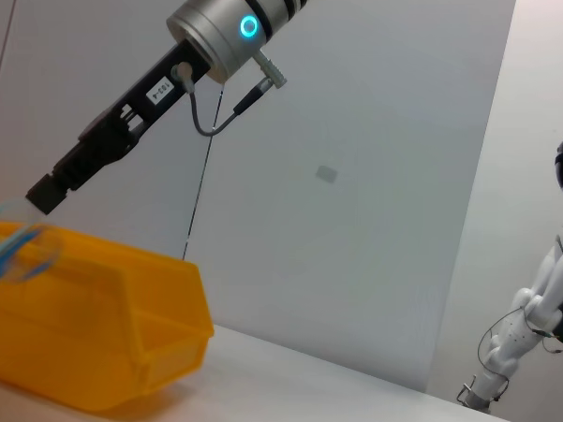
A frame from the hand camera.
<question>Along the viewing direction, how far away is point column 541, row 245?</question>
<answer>approx. 236.5 cm</answer>
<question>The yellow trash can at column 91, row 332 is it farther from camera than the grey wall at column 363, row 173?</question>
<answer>nope</answer>
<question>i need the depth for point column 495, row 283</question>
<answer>approx. 241.2 cm</answer>
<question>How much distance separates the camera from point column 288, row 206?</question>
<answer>approx. 86.0 cm</answer>
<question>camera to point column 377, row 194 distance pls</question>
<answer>approx. 82.1 cm</answer>
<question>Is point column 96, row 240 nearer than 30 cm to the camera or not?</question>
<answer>nope</answer>
